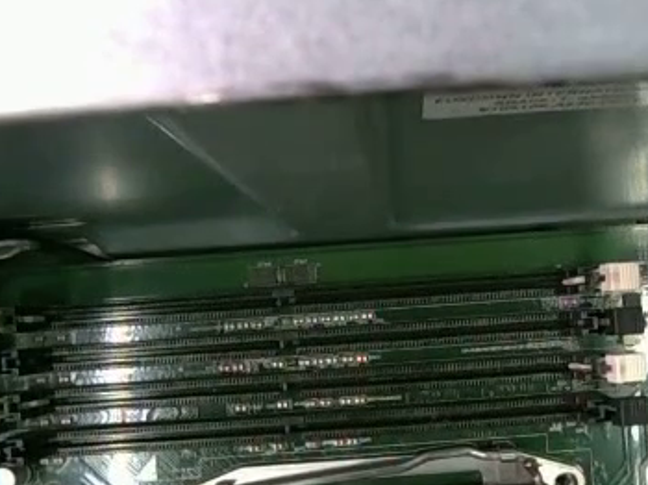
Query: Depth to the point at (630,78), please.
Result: Approx. 3.3 centimetres.
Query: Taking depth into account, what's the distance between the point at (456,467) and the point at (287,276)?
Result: Approx. 6.2 centimetres.
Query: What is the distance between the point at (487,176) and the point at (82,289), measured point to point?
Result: Approx. 11.3 centimetres.
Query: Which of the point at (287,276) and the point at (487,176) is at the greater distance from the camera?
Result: The point at (287,276).
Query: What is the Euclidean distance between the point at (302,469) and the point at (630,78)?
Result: Approx. 15.8 centimetres.
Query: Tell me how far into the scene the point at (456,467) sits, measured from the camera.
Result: Approx. 17.2 centimetres.
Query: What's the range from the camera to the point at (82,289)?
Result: Approx. 18.8 centimetres.
